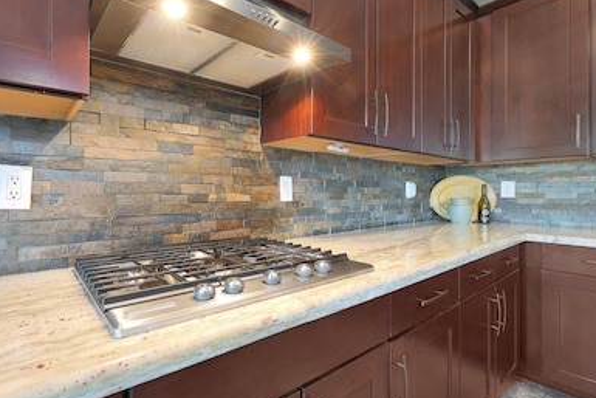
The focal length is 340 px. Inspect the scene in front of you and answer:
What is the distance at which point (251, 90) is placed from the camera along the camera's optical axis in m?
1.40

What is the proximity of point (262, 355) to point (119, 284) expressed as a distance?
33cm

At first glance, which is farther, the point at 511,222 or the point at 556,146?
the point at 511,222

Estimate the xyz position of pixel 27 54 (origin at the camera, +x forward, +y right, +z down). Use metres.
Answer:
(0.58, -0.55, -0.29)

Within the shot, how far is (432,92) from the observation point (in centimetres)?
194

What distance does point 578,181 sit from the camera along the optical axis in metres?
2.38

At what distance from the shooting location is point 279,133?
1.36 m

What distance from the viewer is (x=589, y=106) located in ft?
6.94

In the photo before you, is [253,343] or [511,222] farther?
[511,222]

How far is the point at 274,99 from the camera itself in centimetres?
137

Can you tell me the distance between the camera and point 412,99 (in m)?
1.78

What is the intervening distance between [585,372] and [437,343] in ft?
4.02

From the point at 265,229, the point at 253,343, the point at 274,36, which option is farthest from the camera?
the point at 265,229

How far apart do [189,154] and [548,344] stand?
2.13 m

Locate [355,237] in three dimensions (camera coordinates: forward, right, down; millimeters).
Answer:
(1744, 246, 188)

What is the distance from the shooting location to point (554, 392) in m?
2.14

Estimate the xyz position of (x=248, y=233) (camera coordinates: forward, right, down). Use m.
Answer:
(1.41, -0.23, 0.14)

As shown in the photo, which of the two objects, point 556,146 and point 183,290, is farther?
point 556,146

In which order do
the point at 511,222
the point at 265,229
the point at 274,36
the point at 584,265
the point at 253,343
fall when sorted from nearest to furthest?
1. the point at 253,343
2. the point at 274,36
3. the point at 265,229
4. the point at 584,265
5. the point at 511,222

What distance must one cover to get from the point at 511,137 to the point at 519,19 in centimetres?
71

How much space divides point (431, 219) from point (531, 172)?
671mm

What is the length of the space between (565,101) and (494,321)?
1317 mm

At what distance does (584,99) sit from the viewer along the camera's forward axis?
213 centimetres
